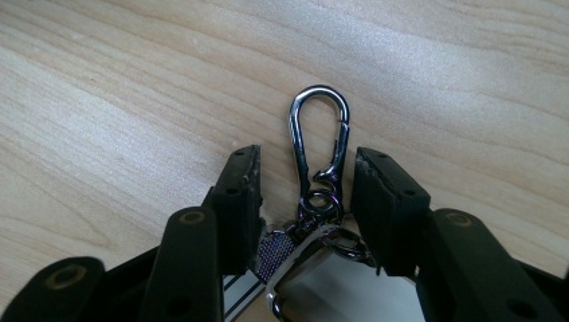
In camera coordinates, pixel <399, 48> has a depth of ten centimetres.
The picture puts the keychain clip near <321, 144> at a depth of eleven centimetres.
Looking at pixel <157, 207> and pixel <486, 238>, what sits nearer the lens is pixel <486, 238>.
Measured in 3D, the distance from pixel <399, 48> to the keychain clip near <321, 144> is four centimetres.
